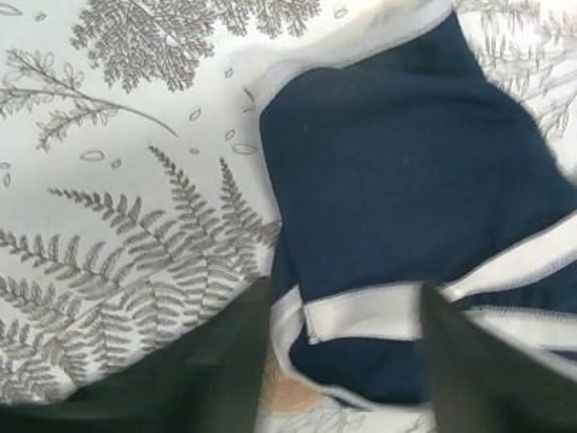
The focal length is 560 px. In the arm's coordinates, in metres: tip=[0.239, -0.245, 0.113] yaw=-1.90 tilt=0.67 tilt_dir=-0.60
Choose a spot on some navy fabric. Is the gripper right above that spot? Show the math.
Navy fabric: at (409, 170)
Where the gripper would land: (305, 223)
Gap right in the picture ≈ 0.040 m
Gap up in the picture ≈ 0.021 m
Picture right, in the arm's axes = (cos(yaw), sin(yaw)) = (cos(-1.90), sin(-1.90)) = (-0.323, -0.946)
Picture up, in the arm's axes = (-sin(yaw), cos(yaw)) = (0.946, -0.323)
Move = gap right × picture right + gap up × picture up = 0.040 × (-0.323, -0.946) + 0.021 × (0.946, -0.323) = (0.007, -0.045) m
Goal = tip + move = (0.239, -0.245) + (0.007, -0.045) = (0.246, -0.290) m
Length of the move = √(0.007² + (-0.045)²) = 0.046 m
Lined up (within 0.02 m)? 0.046 ≥ 0.02, so no
